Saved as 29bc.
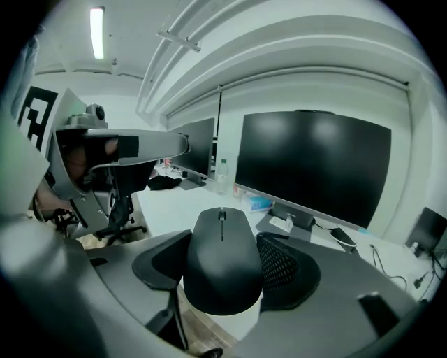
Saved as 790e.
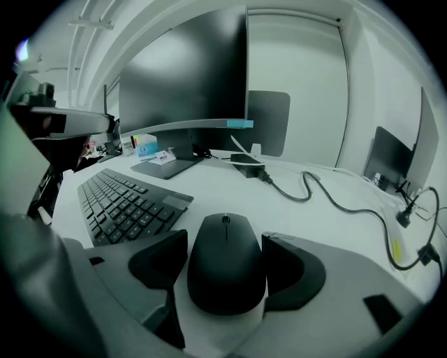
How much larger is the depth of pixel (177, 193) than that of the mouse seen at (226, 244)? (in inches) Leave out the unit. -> 2.5
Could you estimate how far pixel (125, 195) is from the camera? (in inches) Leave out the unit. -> 5.4
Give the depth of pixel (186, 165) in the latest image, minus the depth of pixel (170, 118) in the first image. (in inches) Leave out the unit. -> -65.9
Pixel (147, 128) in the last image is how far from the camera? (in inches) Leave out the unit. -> 10.2
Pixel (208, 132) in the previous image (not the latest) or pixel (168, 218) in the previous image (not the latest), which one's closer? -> pixel (168, 218) in the previous image (not the latest)
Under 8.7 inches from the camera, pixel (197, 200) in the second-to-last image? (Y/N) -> N.
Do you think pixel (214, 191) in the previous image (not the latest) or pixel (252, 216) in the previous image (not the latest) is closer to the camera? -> pixel (252, 216) in the previous image (not the latest)
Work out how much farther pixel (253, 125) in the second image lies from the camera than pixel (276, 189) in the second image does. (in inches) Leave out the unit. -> 6.0
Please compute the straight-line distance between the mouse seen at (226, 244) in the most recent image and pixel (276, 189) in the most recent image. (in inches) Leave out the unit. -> 6.2
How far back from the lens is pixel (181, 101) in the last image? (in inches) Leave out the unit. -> 7.5
